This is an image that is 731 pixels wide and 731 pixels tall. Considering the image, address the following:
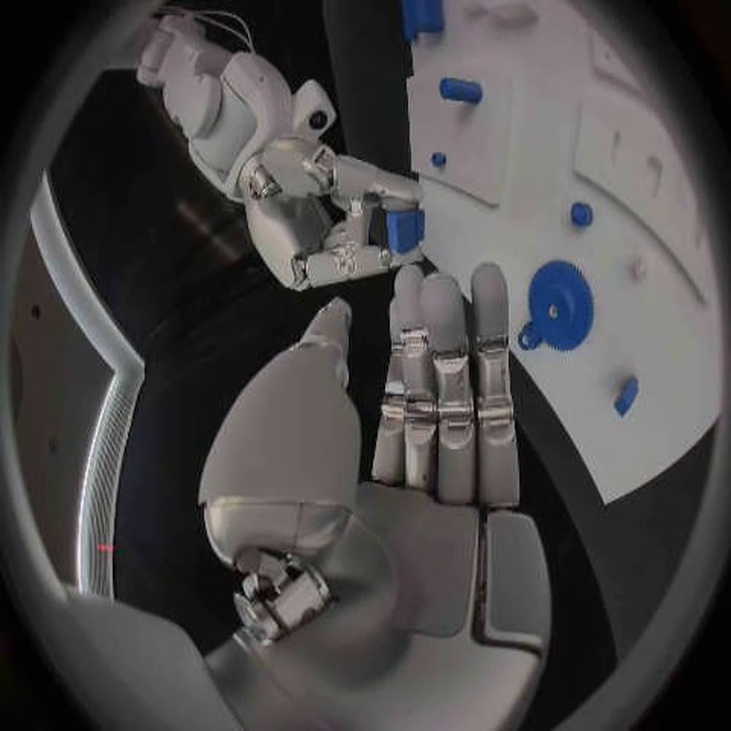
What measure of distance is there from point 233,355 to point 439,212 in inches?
42.94

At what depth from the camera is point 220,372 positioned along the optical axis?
36.28 inches

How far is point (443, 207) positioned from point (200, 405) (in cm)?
116.7

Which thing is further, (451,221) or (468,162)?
(451,221)

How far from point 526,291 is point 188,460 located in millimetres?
1173

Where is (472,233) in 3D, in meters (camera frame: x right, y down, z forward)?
(0.106, -0.110, 0.182)

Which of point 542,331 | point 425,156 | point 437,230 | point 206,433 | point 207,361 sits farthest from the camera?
point 207,361

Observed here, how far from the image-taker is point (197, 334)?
113.6 cm

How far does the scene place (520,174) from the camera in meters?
0.11

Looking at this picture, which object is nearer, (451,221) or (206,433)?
(451,221)

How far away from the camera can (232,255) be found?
44.59 inches

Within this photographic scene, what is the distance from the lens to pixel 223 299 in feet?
3.94

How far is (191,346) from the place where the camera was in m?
1.09

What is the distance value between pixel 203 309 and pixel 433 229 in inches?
61.62

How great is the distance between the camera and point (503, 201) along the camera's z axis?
13.2 cm

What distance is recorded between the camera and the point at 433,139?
156 millimetres

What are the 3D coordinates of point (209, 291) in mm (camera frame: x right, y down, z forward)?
(-1101, -423, 1156)

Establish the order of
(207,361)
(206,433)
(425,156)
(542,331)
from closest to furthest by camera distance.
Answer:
1. (542,331)
2. (425,156)
3. (206,433)
4. (207,361)

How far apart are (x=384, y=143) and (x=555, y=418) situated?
35.8 cm

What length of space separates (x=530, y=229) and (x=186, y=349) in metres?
1.66

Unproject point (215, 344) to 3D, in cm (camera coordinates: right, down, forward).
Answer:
(-90.5, -11.0, 103.4)

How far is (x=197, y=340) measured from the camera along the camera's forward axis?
110.3cm

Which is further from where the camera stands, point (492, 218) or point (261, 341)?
point (261, 341)
